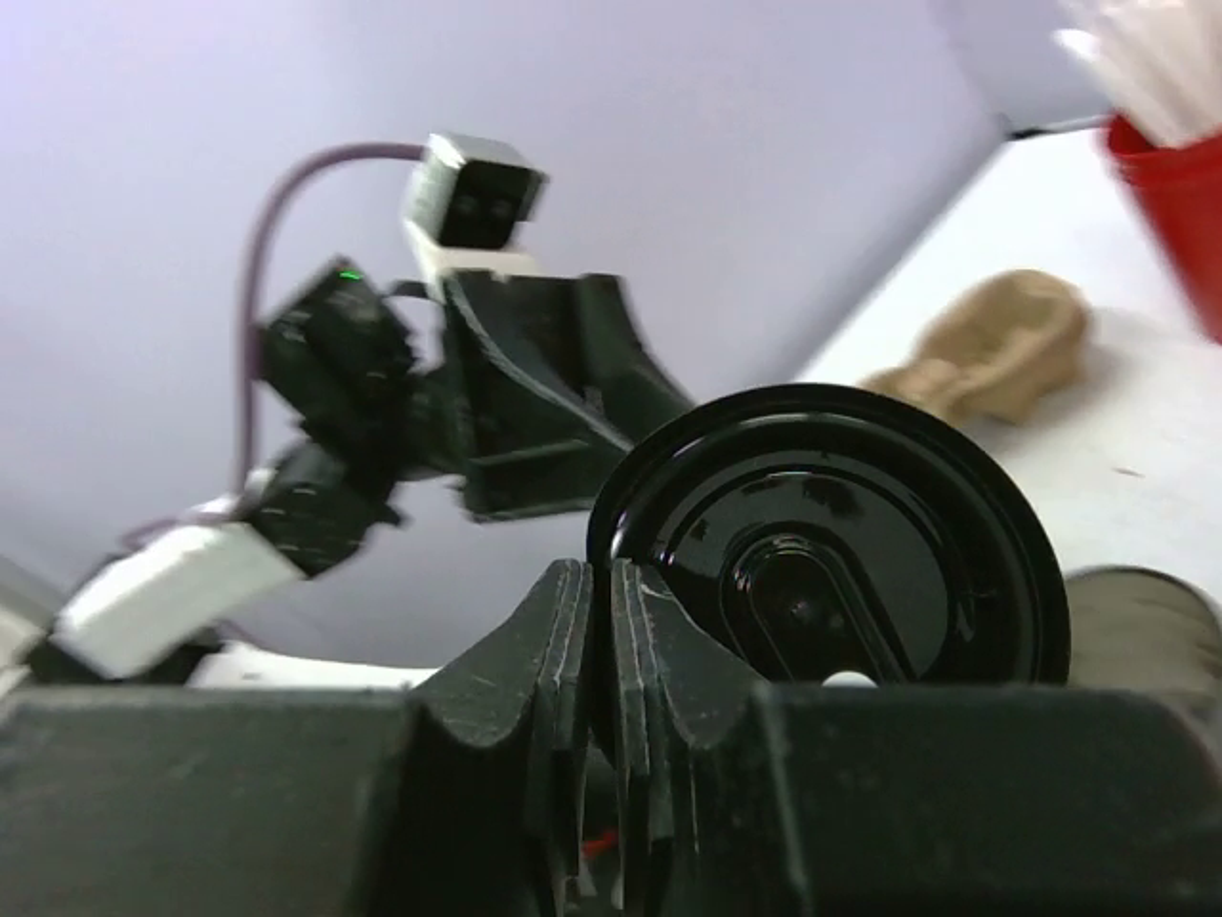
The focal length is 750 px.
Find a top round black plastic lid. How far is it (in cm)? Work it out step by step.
Position in the image: (825, 526)
Opposite edges: (589, 531), (1045, 534)
Size in pixels = √((1045 - 589)² + (534 - 531)²) = 456 px
True size ≈ 8.3 cm
Distance from the camera = focal length × true size / size in pixels = 750 × 8.3 / 456 = 13.7 cm
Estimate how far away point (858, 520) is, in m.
0.146
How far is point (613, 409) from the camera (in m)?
0.320
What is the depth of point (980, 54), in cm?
79.4
